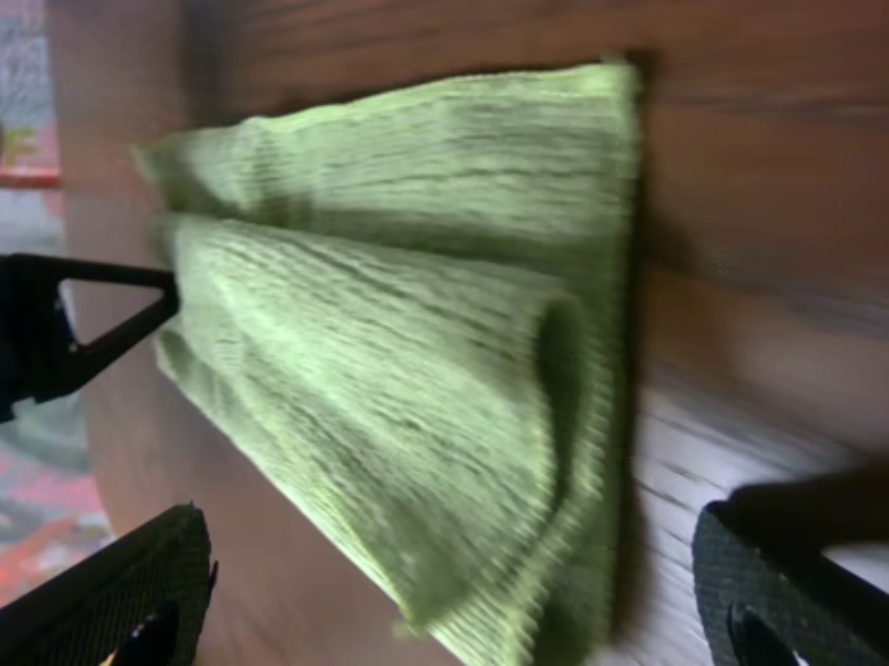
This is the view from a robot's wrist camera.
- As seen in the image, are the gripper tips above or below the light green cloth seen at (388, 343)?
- below
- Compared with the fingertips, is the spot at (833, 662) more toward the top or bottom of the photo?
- bottom
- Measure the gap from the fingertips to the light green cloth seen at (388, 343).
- approximately 52 millimetres
